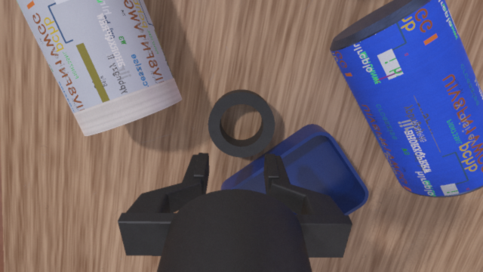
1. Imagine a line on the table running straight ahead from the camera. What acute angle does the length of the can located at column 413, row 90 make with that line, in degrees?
Approximately 30 degrees
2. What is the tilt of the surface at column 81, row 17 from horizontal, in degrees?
Approximately 14 degrees
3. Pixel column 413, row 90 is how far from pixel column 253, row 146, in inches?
Approximately 4.2 in
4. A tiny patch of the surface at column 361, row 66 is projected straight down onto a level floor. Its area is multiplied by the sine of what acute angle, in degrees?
Approximately 33 degrees
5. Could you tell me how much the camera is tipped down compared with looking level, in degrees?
Approximately 75 degrees
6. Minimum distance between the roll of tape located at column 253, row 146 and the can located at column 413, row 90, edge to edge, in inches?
Approximately 2.1 in
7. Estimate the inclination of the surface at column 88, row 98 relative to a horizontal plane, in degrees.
Approximately 13 degrees
